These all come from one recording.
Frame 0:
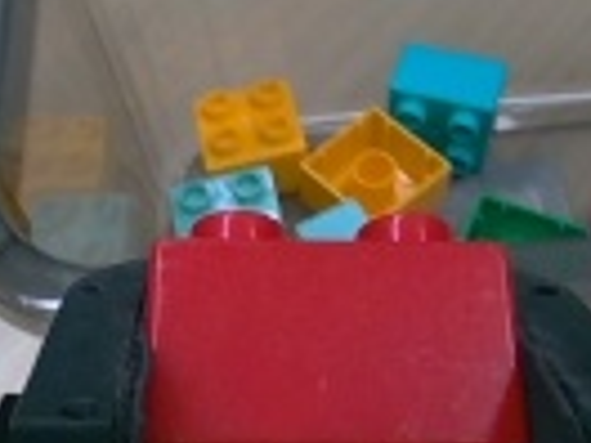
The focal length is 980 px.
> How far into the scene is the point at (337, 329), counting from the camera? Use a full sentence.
The distance from the camera to the point at (337, 329) is 93 millimeters.
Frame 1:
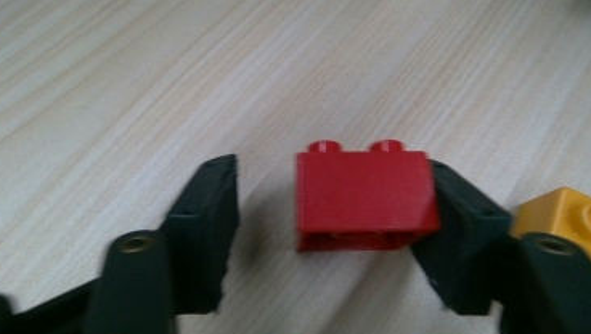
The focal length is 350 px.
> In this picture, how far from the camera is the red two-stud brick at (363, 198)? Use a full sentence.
From where the picture was taken, the red two-stud brick at (363, 198) is about 76 millimeters away.
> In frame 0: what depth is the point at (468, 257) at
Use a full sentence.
The camera is separated from the point at (468, 257) by 97 millimeters.
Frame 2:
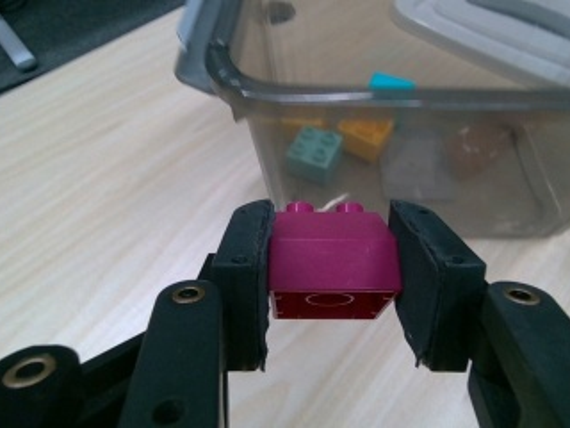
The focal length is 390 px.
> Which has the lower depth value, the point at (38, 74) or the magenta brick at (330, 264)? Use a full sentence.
Checking the point at (38, 74) against the magenta brick at (330, 264), the one with less depth is the magenta brick at (330, 264).
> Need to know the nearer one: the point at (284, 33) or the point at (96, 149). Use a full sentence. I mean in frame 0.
Comparing how far the point at (284, 33) and the point at (96, 149) are from the camera, the nearer is the point at (96, 149).
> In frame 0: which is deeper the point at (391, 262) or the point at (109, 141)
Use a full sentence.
When the point at (391, 262) and the point at (109, 141) are compared by camera distance, the farther is the point at (109, 141).
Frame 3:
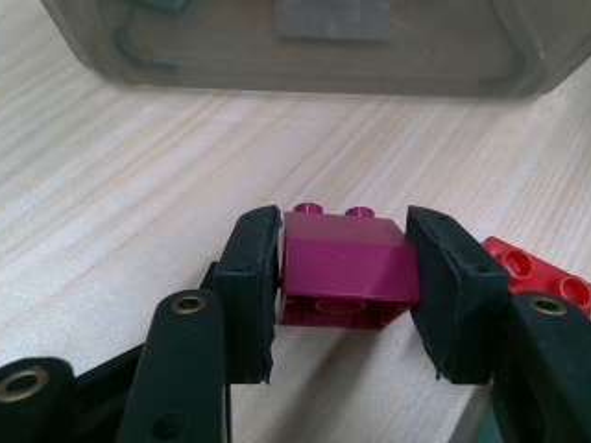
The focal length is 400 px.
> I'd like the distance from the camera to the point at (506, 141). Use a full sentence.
As far as I can tell, the point at (506, 141) is 155 millimeters from the camera.
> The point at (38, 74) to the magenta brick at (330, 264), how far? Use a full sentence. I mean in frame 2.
As the crow flies, the point at (38, 74) to the magenta brick at (330, 264) is 1697 millimeters.
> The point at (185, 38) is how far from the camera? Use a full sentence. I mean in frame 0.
The depth of the point at (185, 38) is 301 millimeters.
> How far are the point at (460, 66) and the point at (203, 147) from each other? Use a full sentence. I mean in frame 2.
The point at (460, 66) and the point at (203, 147) are 238 millimeters apart.
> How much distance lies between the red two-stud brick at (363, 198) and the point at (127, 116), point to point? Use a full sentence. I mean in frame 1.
As the crow flies, the red two-stud brick at (363, 198) to the point at (127, 116) is 91 millimeters.
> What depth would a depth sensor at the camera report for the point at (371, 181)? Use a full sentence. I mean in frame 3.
The estimated depth of the point at (371, 181) from the camera is 141 millimeters.
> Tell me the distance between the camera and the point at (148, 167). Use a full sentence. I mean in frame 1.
The point at (148, 167) sits 116 millimeters from the camera.
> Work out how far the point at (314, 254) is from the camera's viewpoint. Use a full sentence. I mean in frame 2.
Along the camera's viewing axis, the point at (314, 254) is 93 millimeters out.
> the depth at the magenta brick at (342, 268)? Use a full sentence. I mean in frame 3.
The picture puts the magenta brick at (342, 268) at a depth of 85 millimeters.
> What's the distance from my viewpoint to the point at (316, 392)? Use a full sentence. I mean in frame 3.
In camera coordinates, the point at (316, 392) has a depth of 108 millimeters.
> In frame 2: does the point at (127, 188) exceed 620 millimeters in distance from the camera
No.
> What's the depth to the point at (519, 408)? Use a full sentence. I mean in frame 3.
Relative to the camera, the point at (519, 408) sits at a depth of 65 millimeters.
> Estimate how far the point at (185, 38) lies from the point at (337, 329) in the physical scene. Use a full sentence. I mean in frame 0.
From the point at (337, 329) to the point at (185, 38) it is 222 millimeters.
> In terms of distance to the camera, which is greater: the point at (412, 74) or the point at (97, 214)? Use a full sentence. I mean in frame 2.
From the camera's viewpoint, the farther of the point at (412, 74) and the point at (97, 214) is the point at (412, 74).
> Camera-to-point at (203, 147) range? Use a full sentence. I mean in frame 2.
The z-distance from the camera to the point at (203, 147) is 311 millimeters.
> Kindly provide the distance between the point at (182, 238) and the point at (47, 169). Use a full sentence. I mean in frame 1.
Between the point at (182, 238) and the point at (47, 169), the distance is 79 millimeters.
